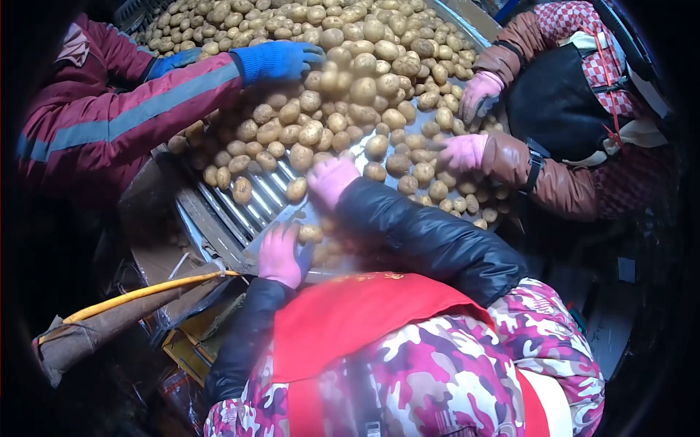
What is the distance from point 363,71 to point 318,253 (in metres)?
0.41

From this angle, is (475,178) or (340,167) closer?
(340,167)

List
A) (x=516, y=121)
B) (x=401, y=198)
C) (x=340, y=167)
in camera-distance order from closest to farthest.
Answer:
(x=401, y=198)
(x=340, y=167)
(x=516, y=121)

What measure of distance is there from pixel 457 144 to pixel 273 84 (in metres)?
0.42

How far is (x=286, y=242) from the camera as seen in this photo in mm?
425

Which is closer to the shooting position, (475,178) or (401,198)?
(401,198)

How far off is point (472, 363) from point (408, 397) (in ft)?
0.17

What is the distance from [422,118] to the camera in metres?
0.54

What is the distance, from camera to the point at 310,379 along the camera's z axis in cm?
15.1

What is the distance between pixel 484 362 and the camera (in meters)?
0.12

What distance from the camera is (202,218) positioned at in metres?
0.42

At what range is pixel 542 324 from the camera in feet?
0.45

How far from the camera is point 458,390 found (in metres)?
0.10

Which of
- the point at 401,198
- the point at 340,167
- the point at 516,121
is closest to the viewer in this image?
the point at 401,198

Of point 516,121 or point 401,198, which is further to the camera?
point 516,121

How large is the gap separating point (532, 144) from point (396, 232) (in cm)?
38.7

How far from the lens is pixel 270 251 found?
41.3 centimetres

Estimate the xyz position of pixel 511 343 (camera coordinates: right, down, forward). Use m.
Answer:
(0.147, 0.113, 0.150)

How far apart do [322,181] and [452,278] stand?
276 millimetres

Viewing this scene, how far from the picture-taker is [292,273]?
40.9 centimetres

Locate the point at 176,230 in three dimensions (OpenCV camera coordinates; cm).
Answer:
(-64.9, 2.8, 63.0)

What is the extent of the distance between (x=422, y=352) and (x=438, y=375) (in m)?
0.02

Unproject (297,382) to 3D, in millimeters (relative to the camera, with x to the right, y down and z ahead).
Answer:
(-48, 135, 151)
